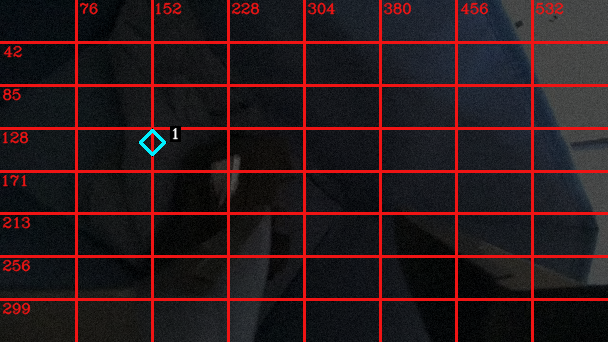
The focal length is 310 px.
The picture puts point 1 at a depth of 26.2 cm.
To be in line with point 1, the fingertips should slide 14.0 cm left.
